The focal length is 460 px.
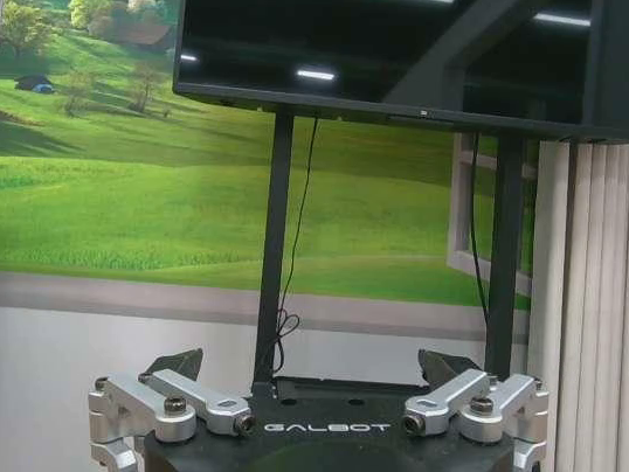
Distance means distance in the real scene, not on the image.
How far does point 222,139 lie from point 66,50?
445mm

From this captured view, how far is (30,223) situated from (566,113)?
3.978ft

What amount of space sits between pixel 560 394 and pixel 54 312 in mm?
1175

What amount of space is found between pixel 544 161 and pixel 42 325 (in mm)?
1259

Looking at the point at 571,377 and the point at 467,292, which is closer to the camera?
the point at 571,377

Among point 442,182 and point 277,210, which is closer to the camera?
point 277,210

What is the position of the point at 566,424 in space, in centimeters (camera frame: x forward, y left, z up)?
(99.3, -54.3, -40.9)

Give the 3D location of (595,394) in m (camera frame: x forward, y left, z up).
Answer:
(1.002, -0.607, -0.344)

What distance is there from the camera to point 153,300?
1.077 metres

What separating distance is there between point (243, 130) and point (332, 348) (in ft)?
1.895

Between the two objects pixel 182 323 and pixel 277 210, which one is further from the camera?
pixel 182 323

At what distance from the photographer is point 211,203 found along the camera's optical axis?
1.105 m

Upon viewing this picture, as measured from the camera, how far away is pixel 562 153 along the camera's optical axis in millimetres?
1060

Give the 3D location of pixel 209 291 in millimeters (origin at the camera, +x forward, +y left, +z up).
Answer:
(1090, 255, -135)

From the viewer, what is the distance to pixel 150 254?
1084mm

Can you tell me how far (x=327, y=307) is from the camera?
1110 millimetres

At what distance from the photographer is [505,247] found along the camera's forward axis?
1.040 metres

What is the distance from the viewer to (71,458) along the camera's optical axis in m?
1.036

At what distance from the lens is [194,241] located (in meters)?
1.095

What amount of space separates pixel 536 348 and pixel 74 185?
3.800 ft

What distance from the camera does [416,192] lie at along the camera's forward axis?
1.148 m
